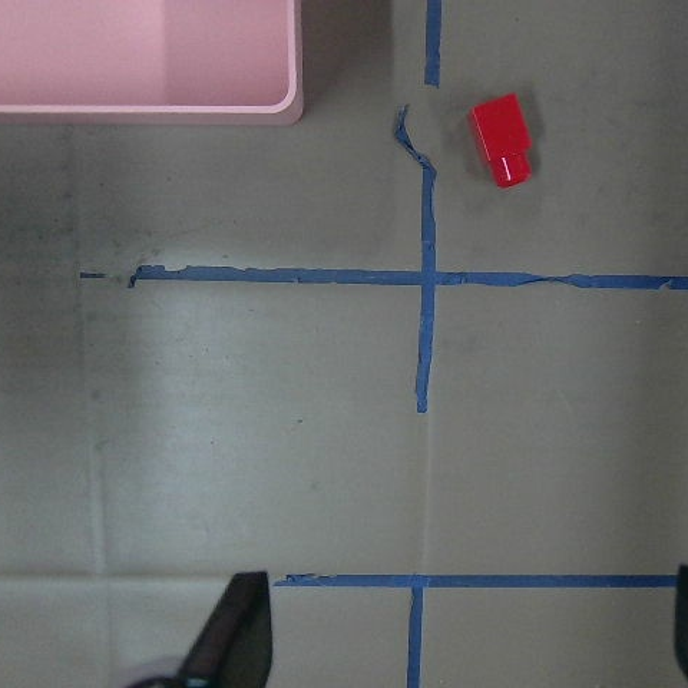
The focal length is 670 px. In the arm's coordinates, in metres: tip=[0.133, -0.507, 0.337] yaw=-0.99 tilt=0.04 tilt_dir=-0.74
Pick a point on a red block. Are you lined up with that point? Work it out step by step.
Red block: at (502, 139)
Spot straight below the gripper: (418, 375)
Offset right in the picture ≈ 0.060 m
Offset up in the picture ≈ 0.164 m
Picture right, in the arm's axes = (cos(yaw), sin(yaw)) = (cos(-0.99), sin(-0.99)) = (0.549, -0.836)
Picture up, in the arm's axes = (-sin(yaw), cos(yaw)) = (0.836, 0.549)
Move = offset right * picture right + offset up * picture up = 0.060 * (0.549, -0.836) + 0.164 * (0.836, 0.549) = (0.170, 0.040) m
New position = tip + move = (0.133, -0.507) + (0.170, 0.040) = (0.303, -0.467) m
Distance to move = sqrt(0.170^2 + 0.040^2) = 0.175 m
Lined up (within 0.02 m)? 0.175 >= 0.02, so no
